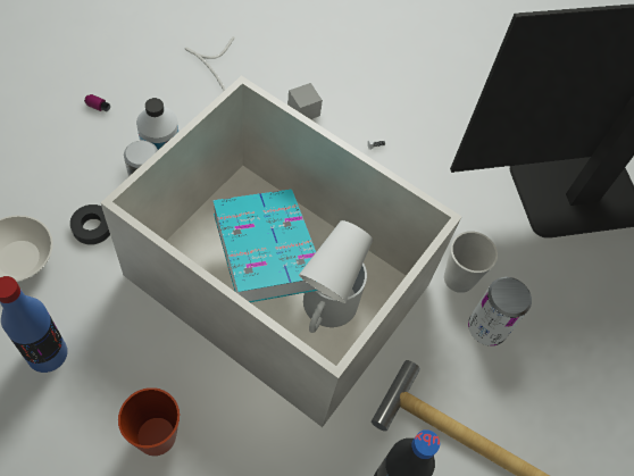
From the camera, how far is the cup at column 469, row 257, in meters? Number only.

1.229

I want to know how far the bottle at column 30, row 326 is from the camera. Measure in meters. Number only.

0.982

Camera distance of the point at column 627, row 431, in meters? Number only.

1.138

